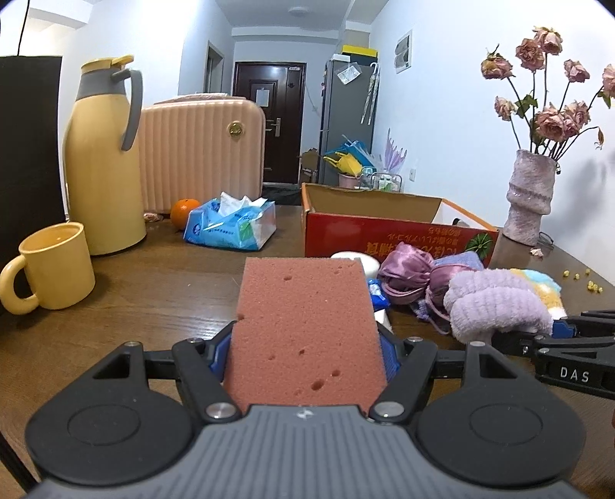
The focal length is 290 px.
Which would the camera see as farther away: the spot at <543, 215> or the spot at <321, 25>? The spot at <321, 25>
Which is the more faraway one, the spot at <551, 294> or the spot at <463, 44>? The spot at <463, 44>
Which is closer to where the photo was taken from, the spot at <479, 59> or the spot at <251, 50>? The spot at <479, 59>
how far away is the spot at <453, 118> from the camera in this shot 129.8 cm
